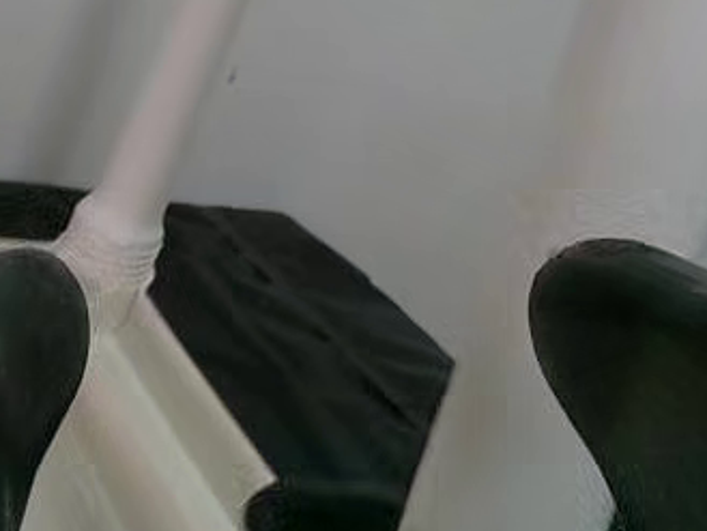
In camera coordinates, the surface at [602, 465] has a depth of 9.6 centimeters.
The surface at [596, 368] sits 9.5 centimeters from the camera.
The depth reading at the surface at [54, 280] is 8.9 centimeters.
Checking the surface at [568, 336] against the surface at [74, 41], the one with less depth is the surface at [568, 336].
